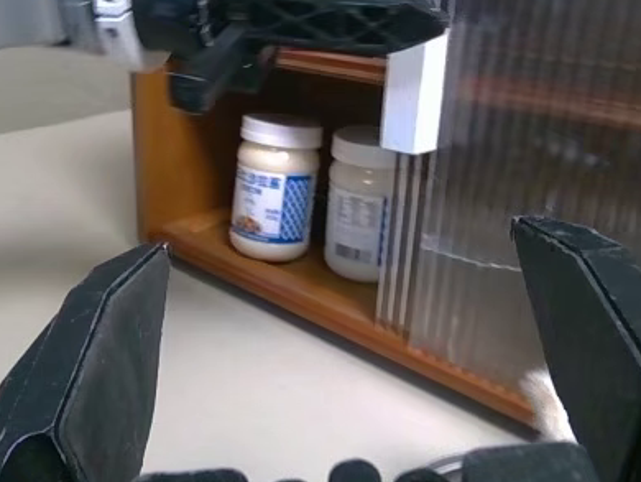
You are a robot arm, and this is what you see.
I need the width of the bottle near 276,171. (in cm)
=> 5.4 cm
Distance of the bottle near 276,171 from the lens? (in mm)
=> 415 mm
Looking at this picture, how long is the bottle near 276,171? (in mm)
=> 98 mm
